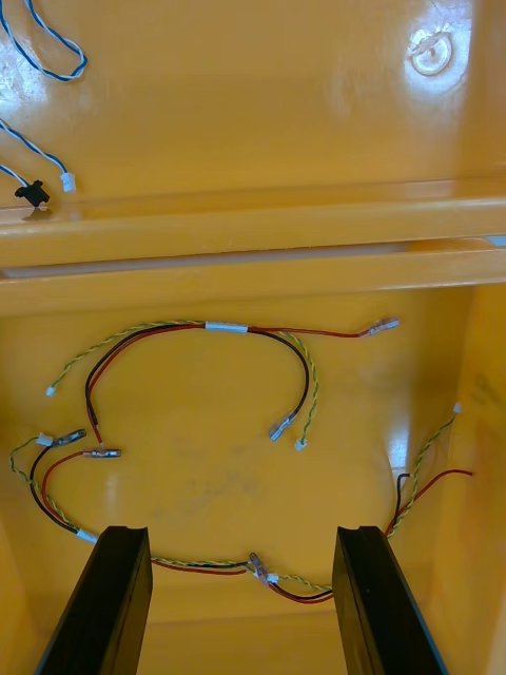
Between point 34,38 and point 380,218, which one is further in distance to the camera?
point 34,38

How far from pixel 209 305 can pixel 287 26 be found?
0.13 meters

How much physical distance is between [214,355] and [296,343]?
47mm

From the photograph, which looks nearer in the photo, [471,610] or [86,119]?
[86,119]

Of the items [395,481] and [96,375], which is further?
[395,481]

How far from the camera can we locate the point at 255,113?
195mm

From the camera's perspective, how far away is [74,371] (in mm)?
238

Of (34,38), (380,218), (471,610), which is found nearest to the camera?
(380,218)

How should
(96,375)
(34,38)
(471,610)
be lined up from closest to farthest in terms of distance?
1. (34,38)
2. (96,375)
3. (471,610)

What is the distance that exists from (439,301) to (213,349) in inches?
5.11

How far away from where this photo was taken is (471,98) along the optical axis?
197 millimetres

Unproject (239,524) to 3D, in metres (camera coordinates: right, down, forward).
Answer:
(-0.003, 0.128, 0.283)

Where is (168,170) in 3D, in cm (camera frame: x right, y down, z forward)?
(-3.7, -8.1, 20.2)

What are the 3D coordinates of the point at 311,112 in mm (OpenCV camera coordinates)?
(32, -107, 196)

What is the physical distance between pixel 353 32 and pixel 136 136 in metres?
0.11

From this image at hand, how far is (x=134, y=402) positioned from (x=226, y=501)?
0.09m

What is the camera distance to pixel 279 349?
0.784ft

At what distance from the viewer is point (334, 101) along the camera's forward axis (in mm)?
195

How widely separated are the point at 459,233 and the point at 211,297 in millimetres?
97

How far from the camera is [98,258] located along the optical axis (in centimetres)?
15.4

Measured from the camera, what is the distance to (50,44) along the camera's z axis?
18.1 centimetres

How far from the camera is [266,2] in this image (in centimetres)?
17.9

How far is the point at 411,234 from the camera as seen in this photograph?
6.11 inches
